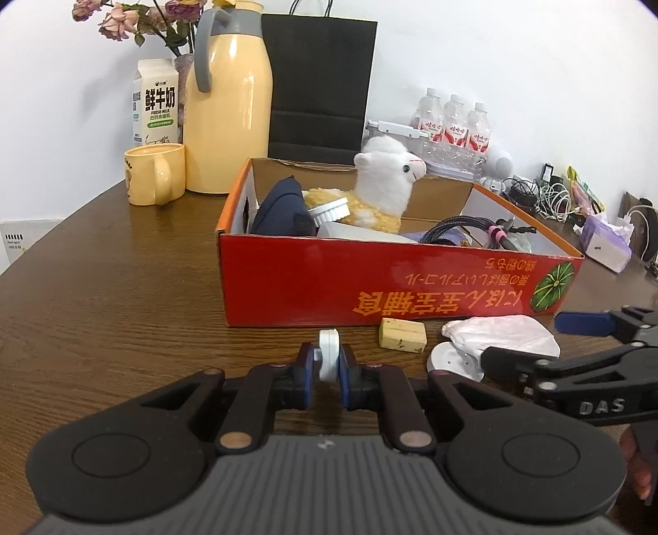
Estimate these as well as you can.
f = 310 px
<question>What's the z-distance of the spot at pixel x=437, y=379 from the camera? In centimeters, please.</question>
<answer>8.8 centimeters</answer>
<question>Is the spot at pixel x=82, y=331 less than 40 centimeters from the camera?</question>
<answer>Yes</answer>
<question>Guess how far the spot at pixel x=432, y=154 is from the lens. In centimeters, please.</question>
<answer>60.8 centimeters</answer>
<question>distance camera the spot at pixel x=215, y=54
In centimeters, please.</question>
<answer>32.5 centimeters</answer>
